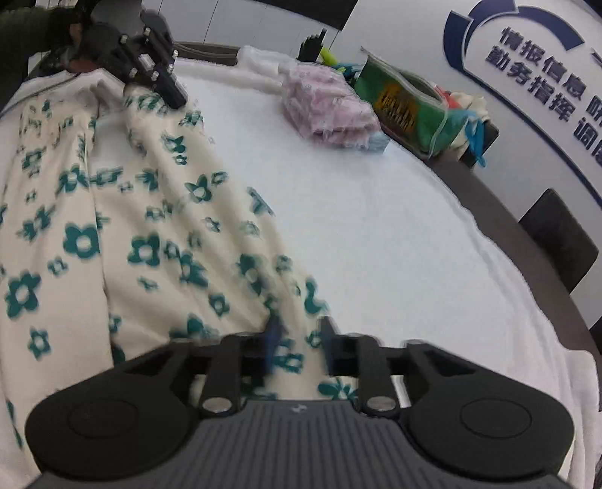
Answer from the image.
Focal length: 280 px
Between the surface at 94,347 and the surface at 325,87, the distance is 380 millimeters.
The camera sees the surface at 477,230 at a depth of 375 millimeters.
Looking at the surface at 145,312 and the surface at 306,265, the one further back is the surface at 306,265.
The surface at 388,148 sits 457 millimeters from the camera.
